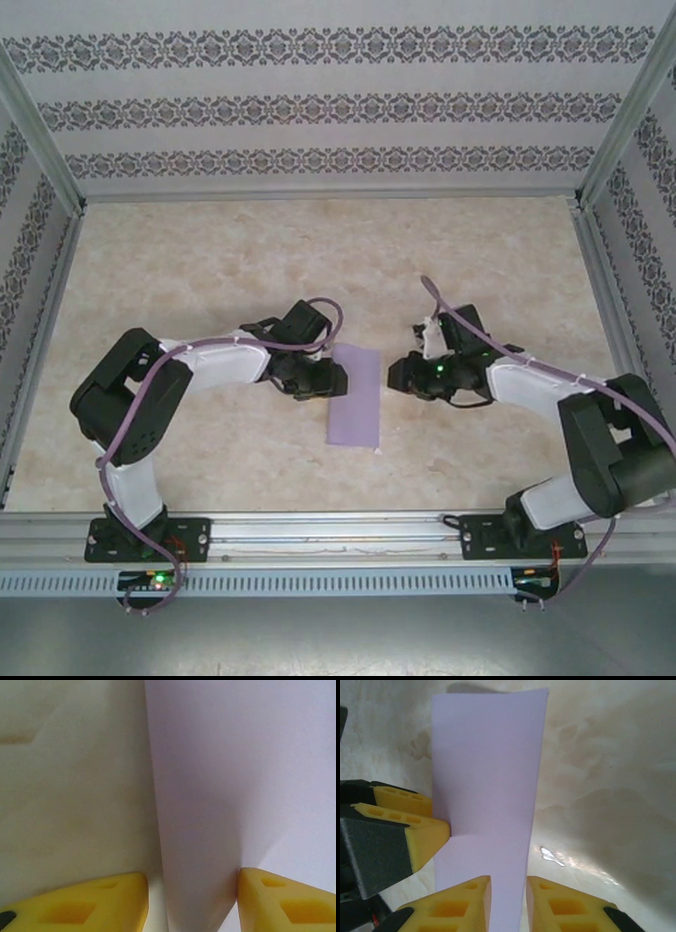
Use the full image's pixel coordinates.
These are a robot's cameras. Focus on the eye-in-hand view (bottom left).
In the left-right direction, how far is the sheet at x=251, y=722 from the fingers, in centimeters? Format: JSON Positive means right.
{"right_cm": 1.9}
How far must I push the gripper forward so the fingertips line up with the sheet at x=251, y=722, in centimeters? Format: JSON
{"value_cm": 1.7}
